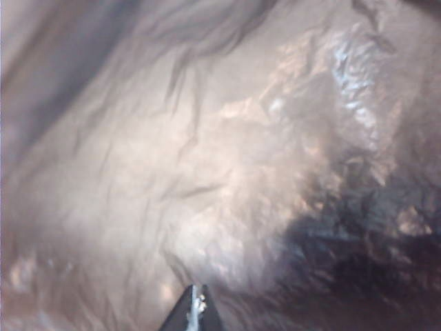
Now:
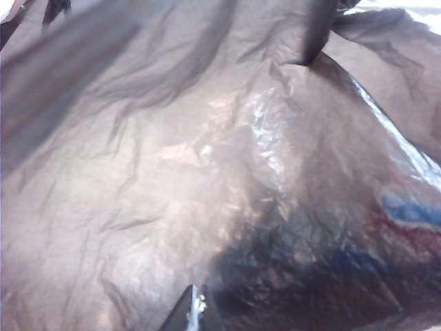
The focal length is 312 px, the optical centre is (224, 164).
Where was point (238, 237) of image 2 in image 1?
[319, 205]
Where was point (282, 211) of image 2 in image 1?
[377, 174]
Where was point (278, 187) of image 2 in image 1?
[368, 145]
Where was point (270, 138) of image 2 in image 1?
[357, 85]
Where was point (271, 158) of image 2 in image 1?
[358, 111]
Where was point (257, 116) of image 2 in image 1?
[339, 59]
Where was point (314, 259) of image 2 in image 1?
[429, 231]
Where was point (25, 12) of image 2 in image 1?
out of view
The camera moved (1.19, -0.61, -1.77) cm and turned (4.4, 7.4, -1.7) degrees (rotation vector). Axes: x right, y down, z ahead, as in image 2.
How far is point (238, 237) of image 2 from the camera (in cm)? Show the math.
Same point in image 1: (319, 205)
Lens distortion: small
With the camera's turn undone = (319, 205) rotated by (-4.4, -7.4, 1.7) degrees = (276, 230)
Disparity in x = 276 - 238 = 38 px
Pixels from centre = 276 - 224 = 52 px
Depth = (focal length × move right - pixels from centre × move ahead) / disparity = (312 × 1.19 - 52 × (-1.77)) / 38 = (371.28 - (-92.04)) / 38 = 463.32 / 38 = 12.2 cm
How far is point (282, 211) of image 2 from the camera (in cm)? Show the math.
Same point in image 1: (377, 174)
Lens distortion: small
With the camera's turn undone = (377, 174) rotated by (-4.4, -7.4, 1.7) degrees = (330, 201)
Disparity in x = 330 - 282 = 48 px
Pixels from centre = 330 - 224 = 106 px
Depth = (focal length × move right - pixels from centre × move ahead) / disparity = (312 × 1.19 - 106 × (-1.77)) / 48 = (371.28 - (-187.62)) / 48 = 558.9 / 48 = 11.6 cm
